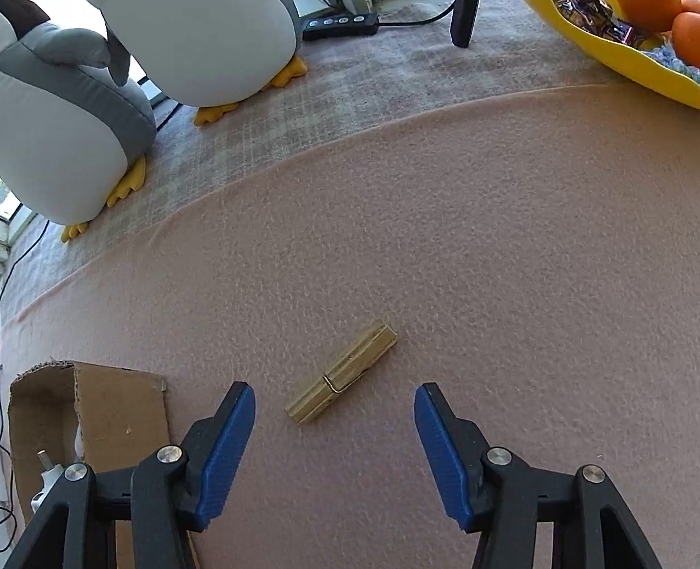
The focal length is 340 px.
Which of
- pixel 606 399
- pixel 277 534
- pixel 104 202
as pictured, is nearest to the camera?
pixel 606 399

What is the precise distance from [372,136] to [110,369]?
0.644ft

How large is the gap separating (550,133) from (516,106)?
0.03 metres

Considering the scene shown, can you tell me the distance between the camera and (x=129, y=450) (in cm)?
13.2

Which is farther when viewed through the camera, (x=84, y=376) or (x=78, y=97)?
(x=78, y=97)

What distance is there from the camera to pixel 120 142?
0.22 m

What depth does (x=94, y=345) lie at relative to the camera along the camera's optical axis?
215mm

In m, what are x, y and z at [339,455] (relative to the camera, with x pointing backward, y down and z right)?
(-0.140, 0.077, -0.004)

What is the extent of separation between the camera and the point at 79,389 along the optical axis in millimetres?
118

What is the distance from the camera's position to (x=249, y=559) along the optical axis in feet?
0.44

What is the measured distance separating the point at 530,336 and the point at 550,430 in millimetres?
43

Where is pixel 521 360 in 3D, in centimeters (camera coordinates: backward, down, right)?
(-12.9, 3.1, 7.4)

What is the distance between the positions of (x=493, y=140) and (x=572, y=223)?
0.06 m

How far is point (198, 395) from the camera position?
17.1 cm

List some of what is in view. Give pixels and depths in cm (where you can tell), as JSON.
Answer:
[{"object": "yellow bowl", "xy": [622, 57]}, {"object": "pink felt cloth", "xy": [496, 249], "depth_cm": 14.6}, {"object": "wooden clothespin", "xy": [341, 371], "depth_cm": 13.9}]

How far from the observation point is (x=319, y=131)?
201 millimetres

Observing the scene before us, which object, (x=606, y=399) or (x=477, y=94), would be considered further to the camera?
(x=477, y=94)

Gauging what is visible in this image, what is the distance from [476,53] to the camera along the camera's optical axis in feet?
0.61
